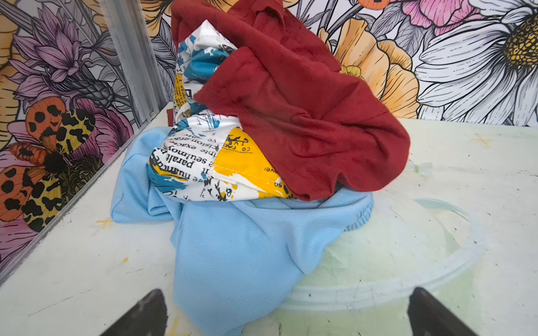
| d(the light blue cloth at 236,256, the counter at 516,219) (centimetres) | 30 |
| est. distance the white cloth at 196,165 to the dark red cloth at 299,105 (centimetres) | 10 |
| the dark red cloth at 299,105 or the flowered wall at 516,28 in front | dark red cloth |
| point 267,224 z-depth (centimetres) | 18 |
| Euclidean distance point 267,224 to the flowered wall at 516,28 (centimetres) | 46 |
